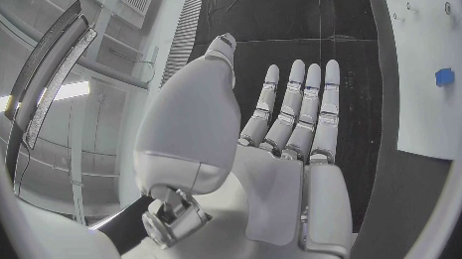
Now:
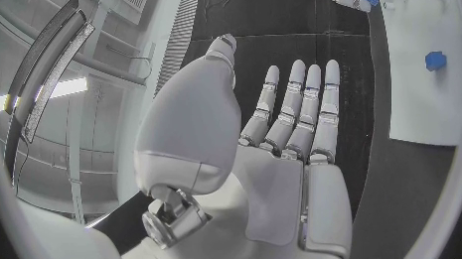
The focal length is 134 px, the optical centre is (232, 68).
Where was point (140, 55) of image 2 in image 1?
[143, 58]
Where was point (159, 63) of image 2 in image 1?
[162, 66]
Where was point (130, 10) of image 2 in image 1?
[133, 14]
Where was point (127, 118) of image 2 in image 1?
[130, 122]
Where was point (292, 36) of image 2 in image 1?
[296, 41]
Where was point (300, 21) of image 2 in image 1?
[304, 26]
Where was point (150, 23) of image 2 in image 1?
[153, 27]
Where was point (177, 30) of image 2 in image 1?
[180, 34]
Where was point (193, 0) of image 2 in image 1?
[196, 4]
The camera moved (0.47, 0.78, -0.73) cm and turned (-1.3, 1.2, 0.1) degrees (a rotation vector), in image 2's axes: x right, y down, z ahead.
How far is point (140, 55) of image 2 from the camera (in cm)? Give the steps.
In image 1: (143, 58)
Lens distortion: too large to triangulate
Depth ≈ 186.5 cm
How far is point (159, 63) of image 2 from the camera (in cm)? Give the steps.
In image 1: (162, 66)
Lens distortion: too large to triangulate
Depth ≈ 150.9 cm
